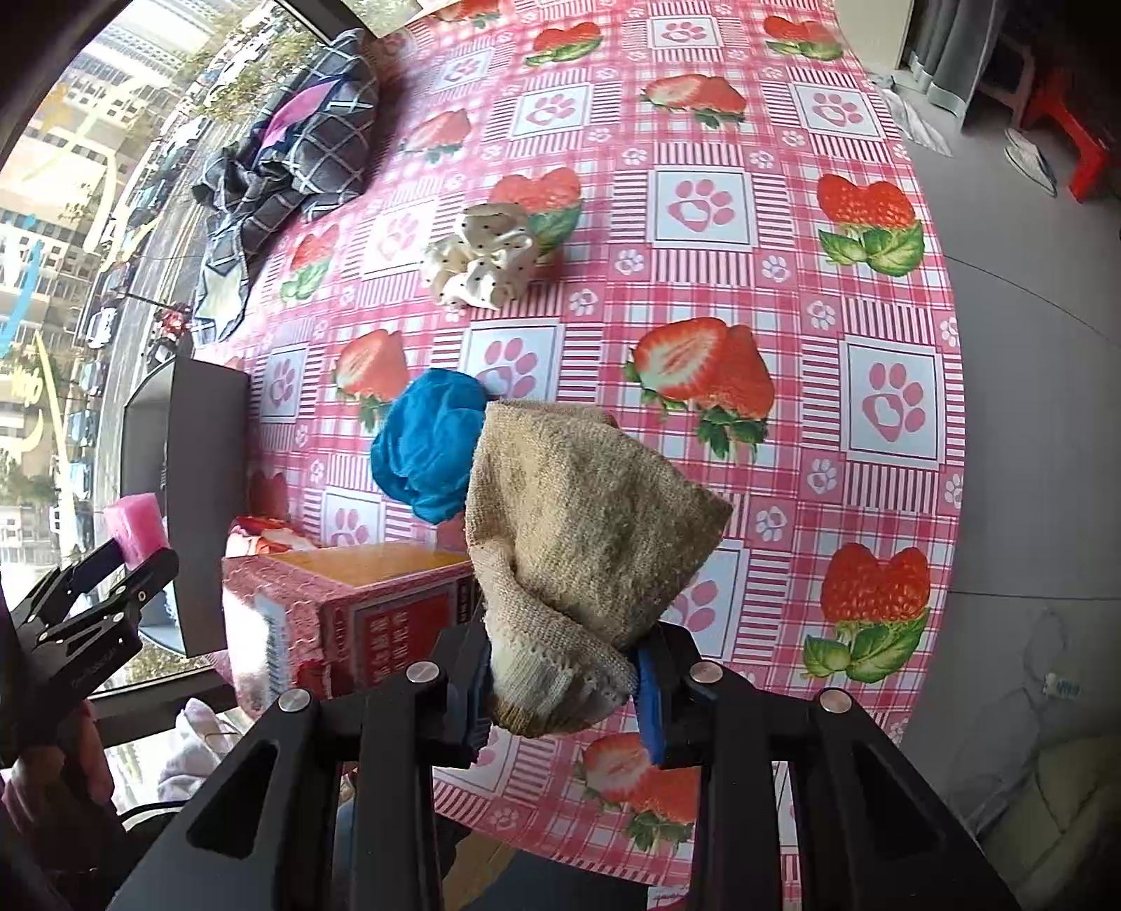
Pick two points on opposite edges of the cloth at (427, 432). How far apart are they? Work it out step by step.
Actual span ≈ 8.4 cm
Edge pixels: (410, 506), (442, 369)
Span in pixels = √((442 - 410)² + (506 - 369)²) = 141 px
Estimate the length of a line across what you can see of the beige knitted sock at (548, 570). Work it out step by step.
Actual span ≈ 5.8 cm
Edge pixels: (491, 671), (626, 434)
Span in pixels = √((626 - 491)² + (671 - 434)²) = 273 px
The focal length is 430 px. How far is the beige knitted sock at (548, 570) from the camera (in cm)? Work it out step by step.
Depth = focal length · actual span / span in pixels = 430 · 5.8 / 273 = 9.1 cm
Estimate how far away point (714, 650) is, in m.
0.22
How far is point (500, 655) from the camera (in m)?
0.08
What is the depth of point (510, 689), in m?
0.08
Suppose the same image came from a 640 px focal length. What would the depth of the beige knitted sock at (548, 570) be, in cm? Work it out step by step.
Depth = focal length · actual span / span in pixels = 640 · 5.8 / 273 = 13.6 cm
